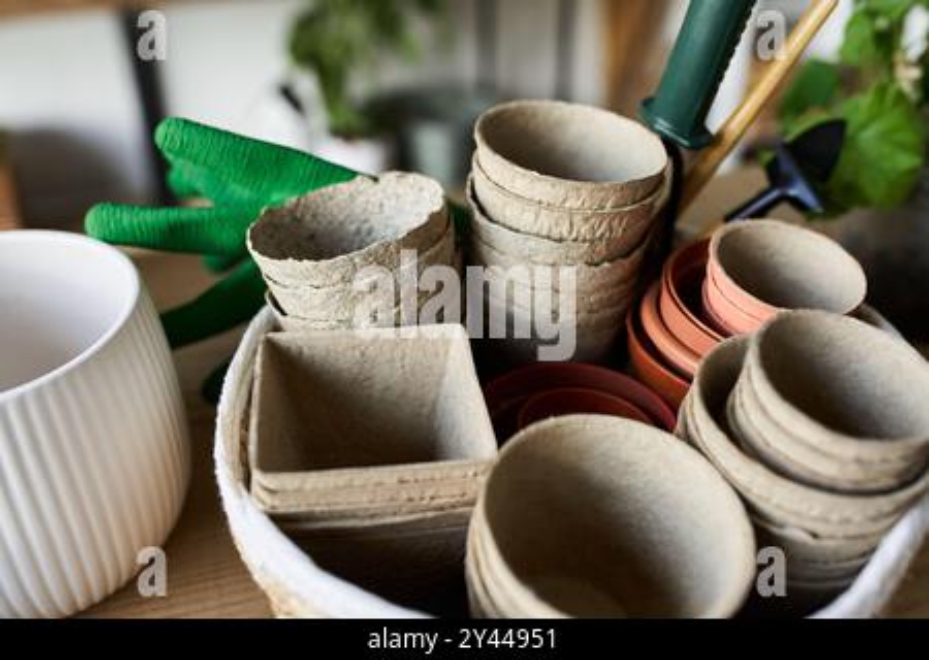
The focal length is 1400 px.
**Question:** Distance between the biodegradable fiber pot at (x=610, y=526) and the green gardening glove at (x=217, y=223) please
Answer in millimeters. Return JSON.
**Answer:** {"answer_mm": 190}

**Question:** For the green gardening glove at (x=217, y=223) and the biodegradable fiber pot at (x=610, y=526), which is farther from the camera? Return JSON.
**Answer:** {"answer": "green gardening glove"}

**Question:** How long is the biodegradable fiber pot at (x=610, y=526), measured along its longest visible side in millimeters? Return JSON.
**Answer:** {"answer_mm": 89}

